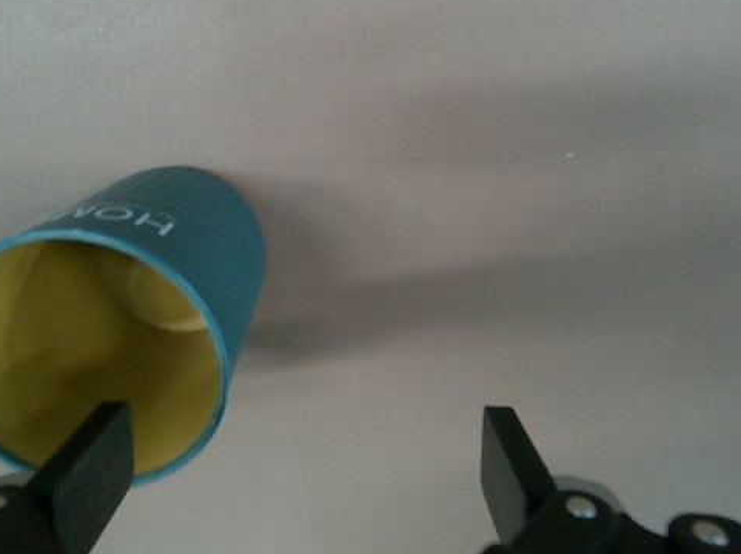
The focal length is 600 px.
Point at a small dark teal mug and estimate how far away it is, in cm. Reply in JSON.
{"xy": [124, 299], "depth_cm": 26.6}
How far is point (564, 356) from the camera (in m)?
0.275
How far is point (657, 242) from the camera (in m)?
0.259
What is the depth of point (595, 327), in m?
0.271
